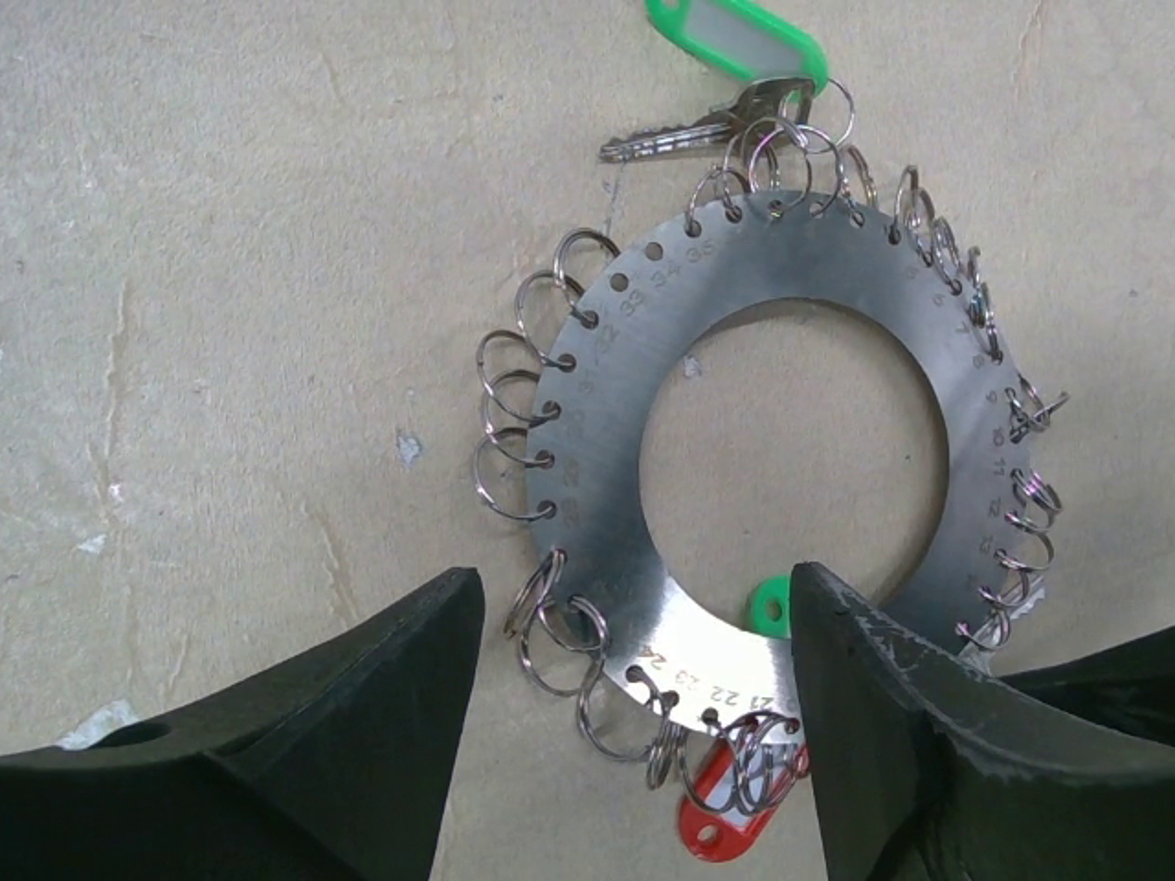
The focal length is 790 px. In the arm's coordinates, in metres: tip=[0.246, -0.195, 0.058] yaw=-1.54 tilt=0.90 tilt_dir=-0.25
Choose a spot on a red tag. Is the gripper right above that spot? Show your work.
Red tag: pixel (735, 821)
Where the gripper would land: (586, 557)
Offset right in the picture ≈ 0.041 m
Offset up in the picture ≈ -0.070 m
Picture right, in the arm's axes = (cos(yaw), sin(yaw)) = (cos(-1.54), sin(-1.54)) = (0.031, -1.000)
Picture up, in the arm's axes = (-sin(yaw), cos(yaw)) = (1.000, 0.031)
Move = offset right * picture right + offset up * picture up = 0.041 * (0.031, -1.000) + (-0.070) * (1.000, 0.031) = (-0.069, -0.043) m
New position = tip + move = (0.246, -0.195) + (-0.069, -0.043) = (0.177, -0.238) m
Distance to move = sqrt((-0.069)^2 + (-0.043)^2) = 0.081 m
Lined up (within 0.02 m)? 0.081 >= 0.02, so no
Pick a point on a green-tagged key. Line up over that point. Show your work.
Green-tagged key: pixel (735, 44)
Where the gripper would land: (586, 557)
Offset right in the picture ≈ 0.036 m
Offset up in the picture ≈ 0.128 m
Picture right, in the arm's axes = (cos(yaw), sin(yaw)) = (cos(-1.54), sin(-1.54)) = (0.031, -1.000)
Picture up, in the arm's axes = (-sin(yaw), cos(yaw)) = (1.000, 0.031)
Move = offset right * picture right + offset up * picture up = 0.036 * (0.031, -1.000) + 0.128 * (1.000, 0.031) = (0.129, -0.032) m
New position = tip + move = (0.246, -0.195) + (0.129, -0.032) = (0.375, -0.227) m
Distance to move = sqrt(0.129^2 + (-0.032)^2) = 0.133 m
Lined up already (within 0.02 m)? 0.133 >= 0.02, so no
